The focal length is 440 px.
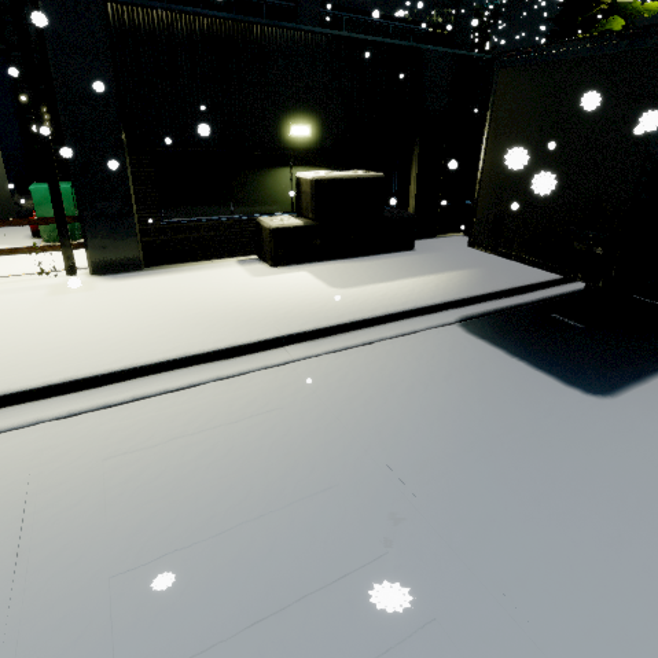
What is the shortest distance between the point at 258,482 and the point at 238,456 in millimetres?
439

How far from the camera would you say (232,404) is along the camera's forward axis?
5483mm

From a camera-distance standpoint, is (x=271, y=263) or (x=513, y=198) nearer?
(x=513, y=198)

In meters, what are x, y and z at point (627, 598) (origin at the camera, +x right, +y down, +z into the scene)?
(2.15, 1.92, 3.17)

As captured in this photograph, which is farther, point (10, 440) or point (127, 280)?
point (127, 280)

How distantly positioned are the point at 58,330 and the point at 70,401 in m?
1.89

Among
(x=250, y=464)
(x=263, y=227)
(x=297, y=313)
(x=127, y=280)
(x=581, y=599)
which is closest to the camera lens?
(x=581, y=599)

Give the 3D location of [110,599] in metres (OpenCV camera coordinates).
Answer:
(-1.49, 1.85, 3.34)

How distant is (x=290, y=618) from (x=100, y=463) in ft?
8.20

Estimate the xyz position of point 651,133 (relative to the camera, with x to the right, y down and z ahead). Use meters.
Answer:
(3.47, -2.09, 4.30)

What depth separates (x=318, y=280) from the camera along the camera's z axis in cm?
897

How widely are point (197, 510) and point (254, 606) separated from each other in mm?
1070

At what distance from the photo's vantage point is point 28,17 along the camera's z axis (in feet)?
40.3

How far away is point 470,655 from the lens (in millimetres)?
2899

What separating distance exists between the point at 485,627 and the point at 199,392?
396 cm

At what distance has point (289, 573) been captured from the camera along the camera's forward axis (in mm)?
3455

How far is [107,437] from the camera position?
4.94m

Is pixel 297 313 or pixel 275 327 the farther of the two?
pixel 297 313

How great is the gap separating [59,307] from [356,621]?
690cm

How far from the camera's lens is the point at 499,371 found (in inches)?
240

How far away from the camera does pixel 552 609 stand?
3130mm

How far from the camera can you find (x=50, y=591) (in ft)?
11.2

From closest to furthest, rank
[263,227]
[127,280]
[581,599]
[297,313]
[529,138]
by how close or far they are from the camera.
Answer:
[581,599]
[529,138]
[297,313]
[127,280]
[263,227]
